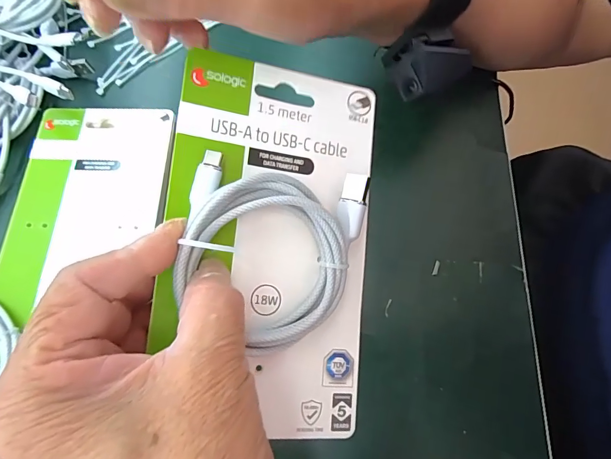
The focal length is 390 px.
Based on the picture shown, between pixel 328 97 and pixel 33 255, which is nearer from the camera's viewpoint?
pixel 328 97

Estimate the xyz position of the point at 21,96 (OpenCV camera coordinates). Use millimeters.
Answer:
(-195, -92, 266)

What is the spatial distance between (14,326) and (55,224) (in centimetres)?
6.9

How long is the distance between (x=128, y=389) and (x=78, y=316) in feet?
0.098

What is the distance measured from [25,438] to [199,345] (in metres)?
0.052

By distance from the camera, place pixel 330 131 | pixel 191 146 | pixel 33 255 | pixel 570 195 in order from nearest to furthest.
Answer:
pixel 191 146 < pixel 330 131 < pixel 33 255 < pixel 570 195

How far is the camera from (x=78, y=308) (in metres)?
0.130

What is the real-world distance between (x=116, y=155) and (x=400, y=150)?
219 mm

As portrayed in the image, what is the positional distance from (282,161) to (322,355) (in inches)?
3.90

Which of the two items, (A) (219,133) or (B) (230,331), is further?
(A) (219,133)

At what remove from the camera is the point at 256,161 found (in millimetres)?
191

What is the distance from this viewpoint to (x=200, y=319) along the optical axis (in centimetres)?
14.0

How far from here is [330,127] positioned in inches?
8.07

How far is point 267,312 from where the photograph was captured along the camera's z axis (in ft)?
0.608

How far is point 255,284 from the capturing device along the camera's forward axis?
0.612 feet

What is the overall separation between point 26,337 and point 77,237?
0.499ft

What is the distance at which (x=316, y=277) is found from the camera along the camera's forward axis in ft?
0.638

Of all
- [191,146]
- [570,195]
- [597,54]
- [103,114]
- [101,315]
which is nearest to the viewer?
[101,315]

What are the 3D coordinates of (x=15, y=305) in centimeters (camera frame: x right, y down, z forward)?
(-17.9, 4.7, 24.0)

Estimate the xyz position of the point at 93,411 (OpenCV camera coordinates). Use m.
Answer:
(-0.063, 0.054, 0.116)

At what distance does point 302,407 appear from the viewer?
185mm

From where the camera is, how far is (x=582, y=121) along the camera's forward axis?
118.7cm
